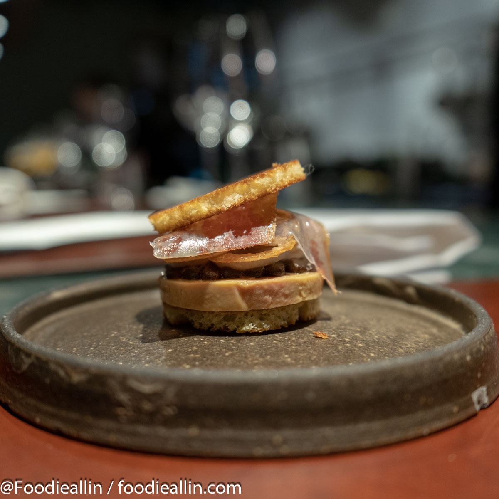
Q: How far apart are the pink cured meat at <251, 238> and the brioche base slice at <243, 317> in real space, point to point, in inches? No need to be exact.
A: That's roughly 1 in.
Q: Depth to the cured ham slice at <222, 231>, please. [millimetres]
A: I'd say 243 mm.
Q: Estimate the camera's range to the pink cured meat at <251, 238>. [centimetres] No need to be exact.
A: The camera is 24 cm from the pink cured meat at <251, 238>.
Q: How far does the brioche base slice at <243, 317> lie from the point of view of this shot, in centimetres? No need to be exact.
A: It's about 24 cm away.
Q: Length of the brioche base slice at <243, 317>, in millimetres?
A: Roughly 47 mm.
